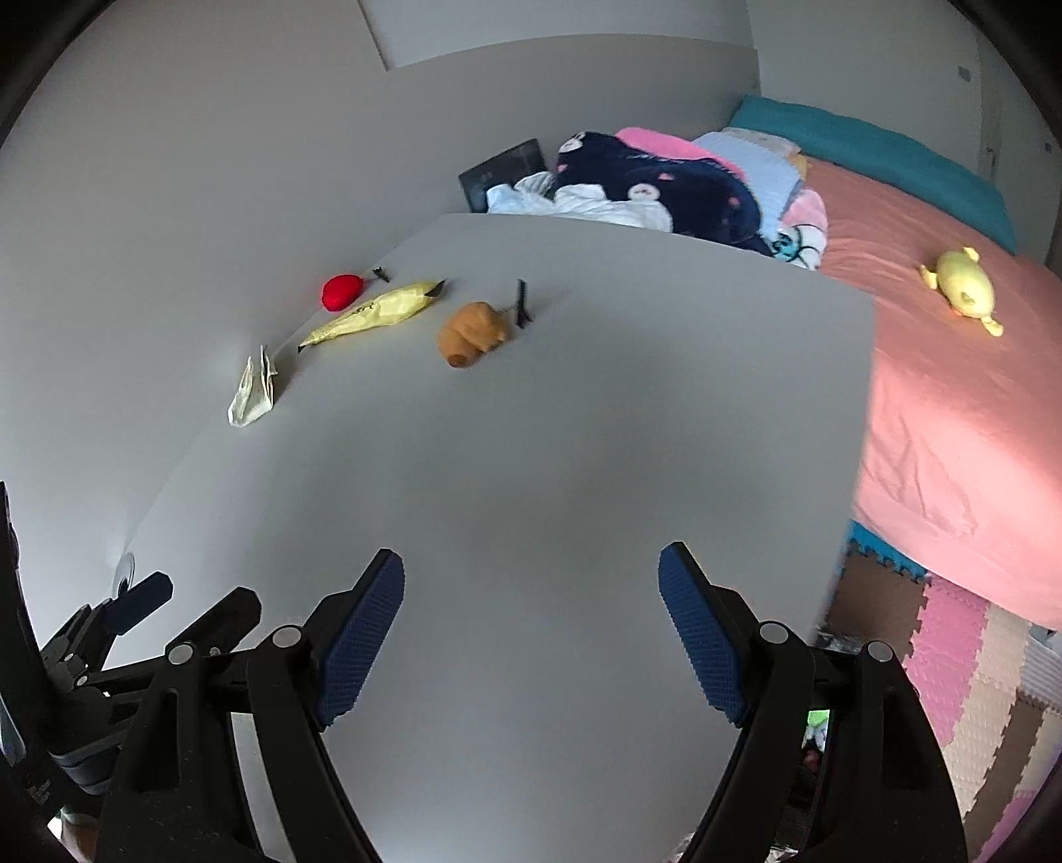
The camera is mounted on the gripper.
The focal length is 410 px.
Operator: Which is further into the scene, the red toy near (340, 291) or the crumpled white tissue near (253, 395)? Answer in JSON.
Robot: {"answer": "red toy"}
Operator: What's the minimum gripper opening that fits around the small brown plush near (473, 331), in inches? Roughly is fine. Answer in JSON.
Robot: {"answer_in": 2}
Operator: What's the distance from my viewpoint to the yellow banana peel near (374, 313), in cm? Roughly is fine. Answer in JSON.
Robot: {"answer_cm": 32}
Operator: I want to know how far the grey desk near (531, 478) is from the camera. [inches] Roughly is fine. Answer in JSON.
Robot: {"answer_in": 8}
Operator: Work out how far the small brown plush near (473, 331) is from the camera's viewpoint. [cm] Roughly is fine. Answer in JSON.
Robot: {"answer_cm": 25}
